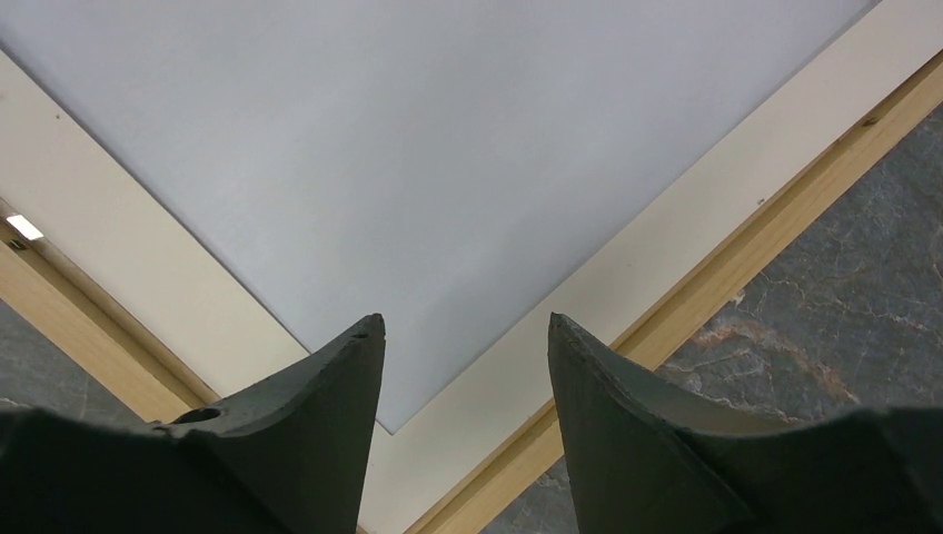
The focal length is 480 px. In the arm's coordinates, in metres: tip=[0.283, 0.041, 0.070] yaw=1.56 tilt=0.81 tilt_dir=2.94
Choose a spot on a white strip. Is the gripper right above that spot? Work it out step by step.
White strip: pixel (67, 184)
Going straight down, the gripper lands at: (438, 294)
Error right in the picture ≈ -0.142 m
Error up in the picture ≈ 0.047 m
Picture right, in the arm's axes = (cos(yaw), sin(yaw)) = (cos(1.56), sin(1.56)) = (0.011, 1.000)
Picture up, in the arm's axes = (-sin(yaw), cos(yaw)) = (-1.000, 0.011)
Move = error right · picture right + error up · picture up = -0.142 · (0.011, 1.000) + 0.047 · (-1.000, 0.011) = (-0.049, -0.141) m
Target = tip + move = (0.283, 0.041) + (-0.049, -0.141) = (0.234, -0.100) m
Distance to move = √((-0.049)² + (-0.141)²) = 0.149 m
Lined up (within 0.02 m)? 0.149 ≥ 0.02, so no
